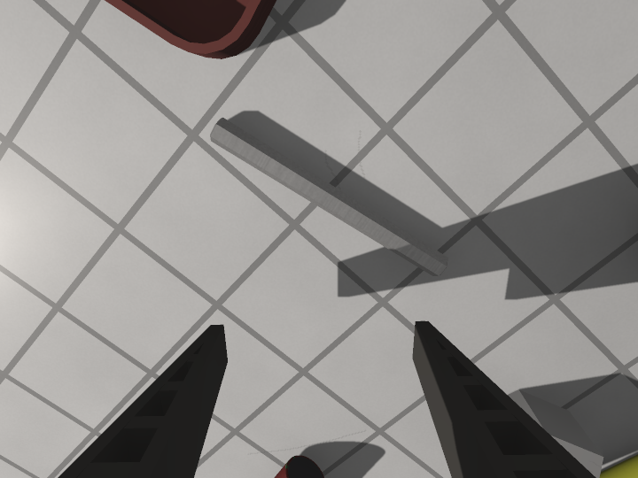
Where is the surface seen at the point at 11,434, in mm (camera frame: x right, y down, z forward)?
(-126, 80, 160)

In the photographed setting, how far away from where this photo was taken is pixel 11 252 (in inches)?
5.20

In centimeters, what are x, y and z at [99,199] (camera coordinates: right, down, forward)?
(-7.0, -1.3, 12.5)

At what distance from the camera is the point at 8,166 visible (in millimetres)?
122

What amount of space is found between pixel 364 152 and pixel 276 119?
0.028 metres

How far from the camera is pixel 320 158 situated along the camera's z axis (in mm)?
118

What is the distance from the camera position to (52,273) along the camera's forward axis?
0.441ft

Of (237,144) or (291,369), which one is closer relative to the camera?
(237,144)

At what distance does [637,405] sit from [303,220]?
0.142m

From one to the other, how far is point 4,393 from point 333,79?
171 mm

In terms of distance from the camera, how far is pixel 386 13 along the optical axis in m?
0.104

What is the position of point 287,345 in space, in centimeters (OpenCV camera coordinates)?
(-1.1, 3.9, 14.1)

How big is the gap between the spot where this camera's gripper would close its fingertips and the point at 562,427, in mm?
92

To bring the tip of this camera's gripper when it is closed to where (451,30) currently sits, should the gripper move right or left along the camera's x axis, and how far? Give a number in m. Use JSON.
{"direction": "right", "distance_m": 0.035}

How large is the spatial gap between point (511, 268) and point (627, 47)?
0.068 meters

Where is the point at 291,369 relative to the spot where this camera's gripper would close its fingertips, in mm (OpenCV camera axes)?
(-10, 18, 30)

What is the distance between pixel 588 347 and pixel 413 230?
0.255ft

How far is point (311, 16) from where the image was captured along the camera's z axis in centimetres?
10.5

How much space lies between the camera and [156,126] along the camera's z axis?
116mm

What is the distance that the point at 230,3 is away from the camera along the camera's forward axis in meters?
0.102

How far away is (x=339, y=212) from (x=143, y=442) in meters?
0.074

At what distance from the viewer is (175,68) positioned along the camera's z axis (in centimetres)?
11.1

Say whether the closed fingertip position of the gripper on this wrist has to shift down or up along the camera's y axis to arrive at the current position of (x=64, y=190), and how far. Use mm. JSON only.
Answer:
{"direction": "up", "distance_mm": 45}

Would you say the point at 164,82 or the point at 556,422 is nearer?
the point at 164,82
